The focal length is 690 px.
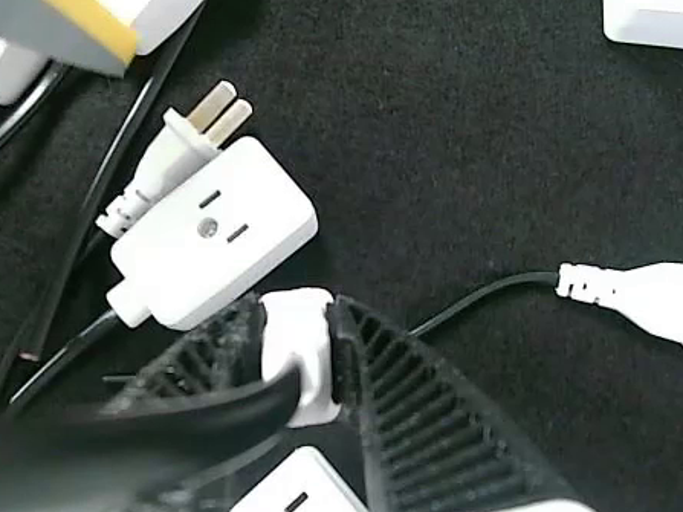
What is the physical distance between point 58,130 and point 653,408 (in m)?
0.182

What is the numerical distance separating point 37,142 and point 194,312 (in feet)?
0.252

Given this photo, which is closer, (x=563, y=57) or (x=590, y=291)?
(x=590, y=291)

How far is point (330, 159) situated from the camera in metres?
0.200

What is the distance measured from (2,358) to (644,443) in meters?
0.169

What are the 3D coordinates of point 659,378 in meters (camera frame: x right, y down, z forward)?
(0.083, 0.032, 0.183)

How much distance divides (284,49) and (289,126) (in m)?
0.025

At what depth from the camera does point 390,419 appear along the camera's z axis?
10.2 centimetres

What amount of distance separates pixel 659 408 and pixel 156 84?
6.51 inches

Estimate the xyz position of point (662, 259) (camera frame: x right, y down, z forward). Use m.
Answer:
(0.088, 0.001, 0.191)

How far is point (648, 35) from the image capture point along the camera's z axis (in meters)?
0.201

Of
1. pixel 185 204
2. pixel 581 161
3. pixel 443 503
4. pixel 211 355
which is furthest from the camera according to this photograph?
pixel 581 161

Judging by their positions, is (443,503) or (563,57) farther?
(563,57)

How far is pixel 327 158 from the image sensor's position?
201mm

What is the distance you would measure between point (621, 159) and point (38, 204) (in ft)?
0.548

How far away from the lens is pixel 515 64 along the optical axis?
206 mm

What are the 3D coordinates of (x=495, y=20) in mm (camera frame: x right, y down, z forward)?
(47, -72, 210)

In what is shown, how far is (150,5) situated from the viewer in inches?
7.54

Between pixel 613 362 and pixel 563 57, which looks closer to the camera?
pixel 613 362

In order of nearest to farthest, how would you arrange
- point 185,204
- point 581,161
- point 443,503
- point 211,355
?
point 443,503 → point 211,355 → point 185,204 → point 581,161

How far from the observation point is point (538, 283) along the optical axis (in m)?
0.190

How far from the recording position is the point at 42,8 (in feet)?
0.501

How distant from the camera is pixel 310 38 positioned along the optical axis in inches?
8.28
